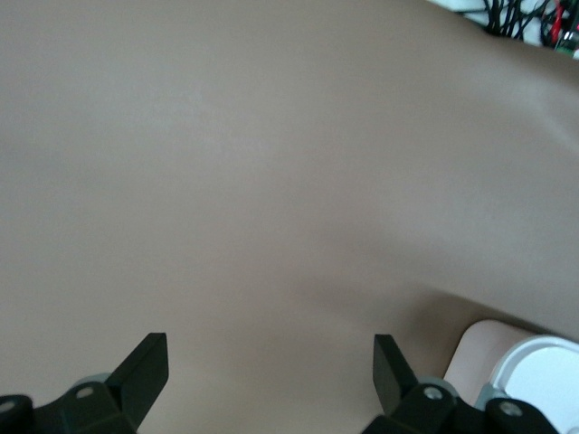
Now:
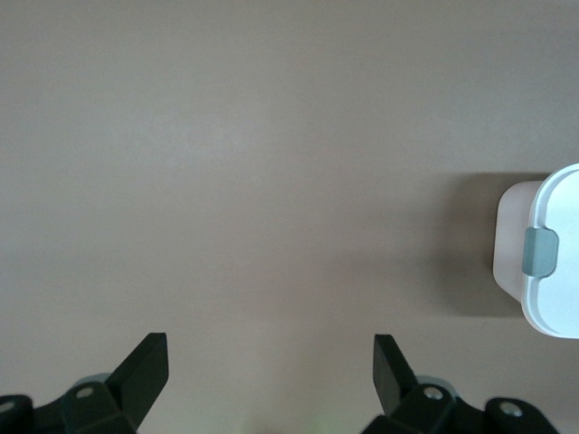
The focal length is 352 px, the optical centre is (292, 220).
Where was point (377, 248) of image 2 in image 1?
[330, 334]
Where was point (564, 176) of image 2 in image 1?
[536, 348]
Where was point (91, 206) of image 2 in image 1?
[43, 184]
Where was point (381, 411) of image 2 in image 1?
on the gripper
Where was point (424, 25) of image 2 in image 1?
[455, 133]
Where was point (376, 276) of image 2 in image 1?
[319, 361]
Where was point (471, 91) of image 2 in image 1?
[476, 214]
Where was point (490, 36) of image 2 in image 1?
[512, 168]
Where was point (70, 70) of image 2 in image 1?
[73, 33]
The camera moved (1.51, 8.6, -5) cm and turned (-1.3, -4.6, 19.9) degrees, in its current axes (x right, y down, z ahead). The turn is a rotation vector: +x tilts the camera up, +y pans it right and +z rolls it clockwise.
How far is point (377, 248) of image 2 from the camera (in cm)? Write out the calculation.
In image 1: (330, 334)
Lens distortion: small
Corrected for the turn = (330, 334) rotated by (1.3, 4.6, -19.9) degrees = (394, 302)
Shift in y = 302 - 248 = 54 px
Pixels from centre = 302 - 220 = 82 px
Depth = (focal length × move down - pixels from centre × move ahead) / shift = (352 × 8.6 - 82 × (-5)) / 54 = (3027.2 - (-410)) / 54 = 3437.2 / 54 = 63.7 cm
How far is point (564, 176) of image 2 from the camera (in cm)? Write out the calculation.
In image 1: (536, 348)
Lens distortion: small
Corrected for the turn = (536, 348) rotated by (1.3, 4.6, -19.9) degrees = (609, 246)
Shift in y = 246 - 176 = 70 px
Pixels from centre = 246 - 220 = 26 px
Depth = (focal length × move down - pixels from centre × move ahead) / shift = (352 × 8.6 - 26 × (-5)) / 70 = (3027.2 - (-130)) / 70 = 3157.2 / 70 = 45.1 cm
